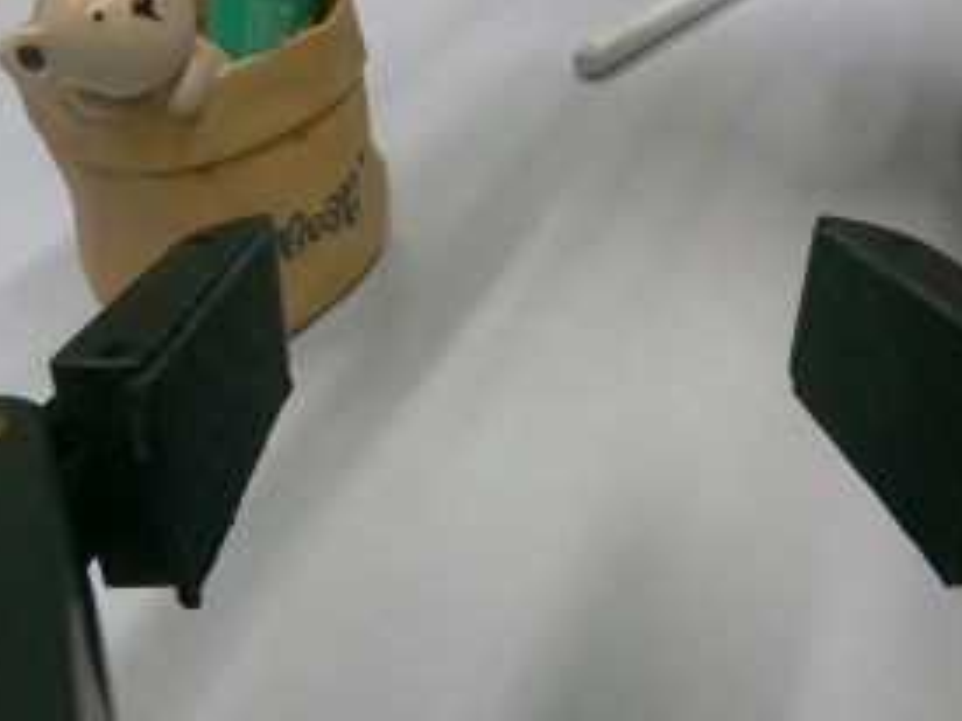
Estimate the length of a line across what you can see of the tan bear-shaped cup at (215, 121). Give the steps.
Actual size ≈ 7.9 cm
Endpoints: (24, 93), (373, 144)
Apparent size = √((373 − 24)² + (144 − 93)²) = 353 px
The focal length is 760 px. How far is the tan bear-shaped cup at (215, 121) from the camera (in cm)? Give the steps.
Depth = focal length × actual size / apparent size = 760 × 7.9 / 353 = 17.0 cm
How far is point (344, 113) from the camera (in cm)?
18.6
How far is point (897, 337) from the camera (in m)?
0.088
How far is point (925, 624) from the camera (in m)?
0.149
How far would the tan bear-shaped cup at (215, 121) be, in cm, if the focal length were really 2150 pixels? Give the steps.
Depth = focal length × actual size / apparent size = 2150 × 7.9 / 353 = 48.1 cm
